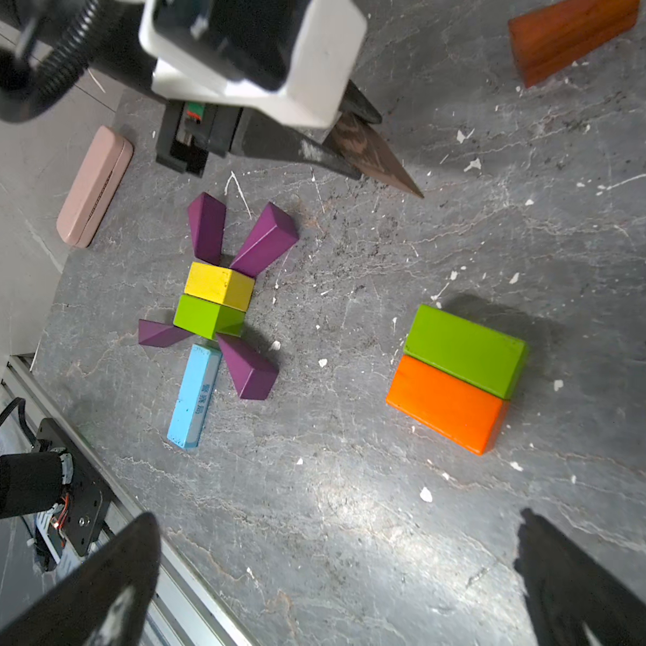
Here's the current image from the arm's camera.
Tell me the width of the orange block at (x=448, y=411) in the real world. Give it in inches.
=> 1.2 in.
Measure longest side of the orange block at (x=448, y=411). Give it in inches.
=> 2.5 in.
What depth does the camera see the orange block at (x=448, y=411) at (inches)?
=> 7.9 in.
